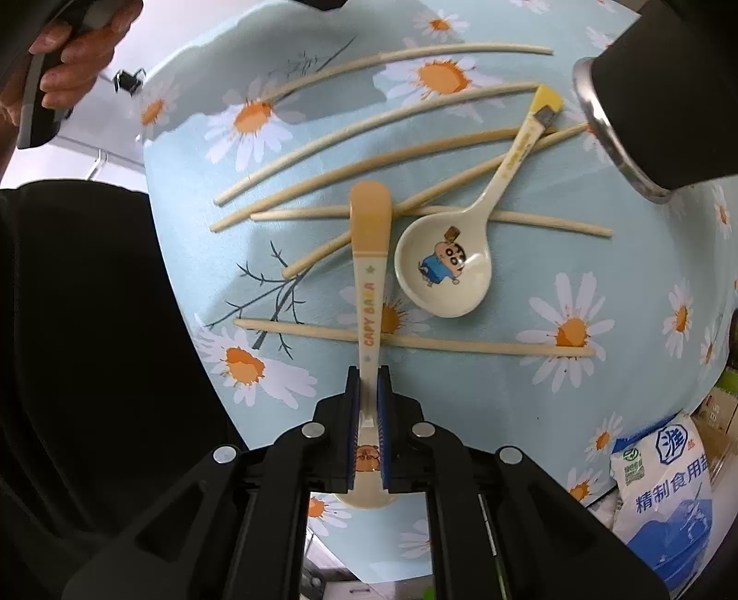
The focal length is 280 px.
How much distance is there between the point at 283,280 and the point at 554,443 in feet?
0.592

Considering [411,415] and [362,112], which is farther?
[362,112]

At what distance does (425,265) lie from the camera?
118mm

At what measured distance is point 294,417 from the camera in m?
0.137

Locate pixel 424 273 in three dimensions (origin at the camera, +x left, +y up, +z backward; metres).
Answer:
(-0.025, 0.014, -0.117)

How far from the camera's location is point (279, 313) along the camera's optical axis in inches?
5.17

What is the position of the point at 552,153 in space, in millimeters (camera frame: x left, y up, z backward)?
(-100, 82, -111)

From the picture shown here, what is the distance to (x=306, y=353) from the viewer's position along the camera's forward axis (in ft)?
0.435

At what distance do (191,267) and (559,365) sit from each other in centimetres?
20.6

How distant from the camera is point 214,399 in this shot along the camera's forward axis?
5.63 inches

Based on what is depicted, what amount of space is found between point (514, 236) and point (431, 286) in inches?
1.96

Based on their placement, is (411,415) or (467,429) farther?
(467,429)

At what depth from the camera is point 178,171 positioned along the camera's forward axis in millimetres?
127

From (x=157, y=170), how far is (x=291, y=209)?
4.12 inches

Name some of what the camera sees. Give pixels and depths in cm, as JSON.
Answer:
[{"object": "cartoon spoon", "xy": [443, 273], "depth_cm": 11.9}, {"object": "orange-tipped Capybara spoon", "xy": [369, 286], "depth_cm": 10.9}]

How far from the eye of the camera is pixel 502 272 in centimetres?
12.1

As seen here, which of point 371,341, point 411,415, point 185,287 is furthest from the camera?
point 185,287

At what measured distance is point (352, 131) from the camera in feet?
0.389
